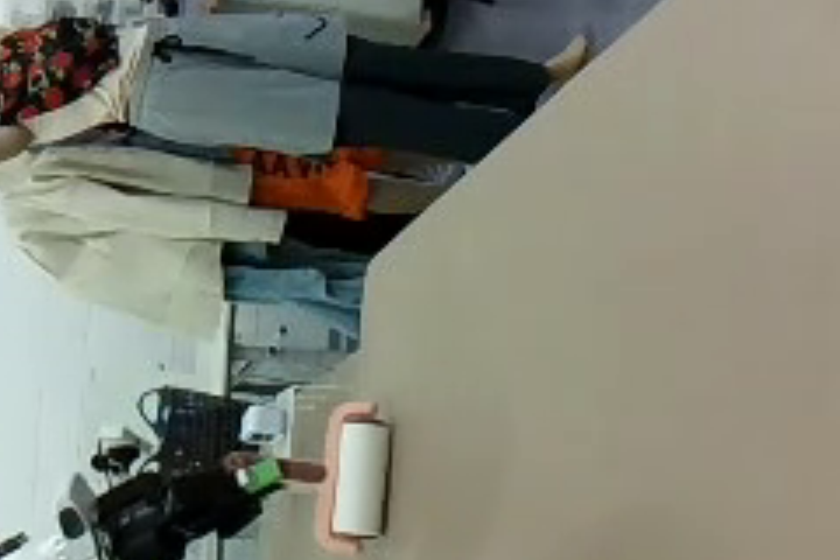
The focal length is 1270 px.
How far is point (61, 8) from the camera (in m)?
4.270
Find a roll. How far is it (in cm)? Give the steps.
Pixel: (365, 449)
Opposite edges: (357, 537), (367, 422)
Size in pixels = √((367 - 357)² + (537 - 422)²) = 115 px
True size ≈ 10.5 cm
Depth = focal length × true size / size in pixels = 1270 × 10.5 / 115 = 116.0 cm
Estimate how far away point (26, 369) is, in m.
4.065
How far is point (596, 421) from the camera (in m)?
0.684
